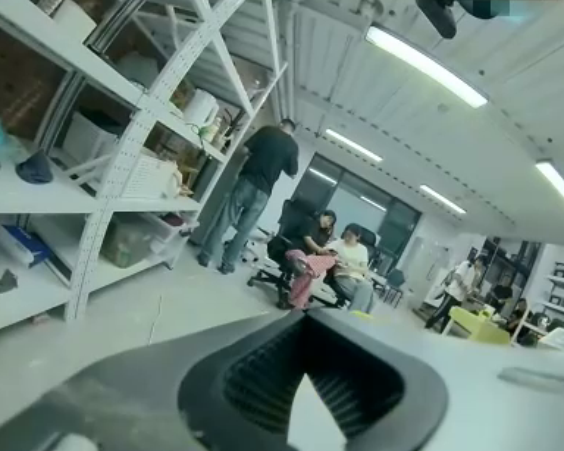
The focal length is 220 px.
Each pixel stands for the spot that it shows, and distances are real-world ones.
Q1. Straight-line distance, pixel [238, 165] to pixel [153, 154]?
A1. 1.21 m

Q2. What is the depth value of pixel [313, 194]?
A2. 4.56 m

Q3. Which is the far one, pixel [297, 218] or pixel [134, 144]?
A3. pixel [297, 218]

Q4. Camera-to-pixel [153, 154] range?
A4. 1.08 m

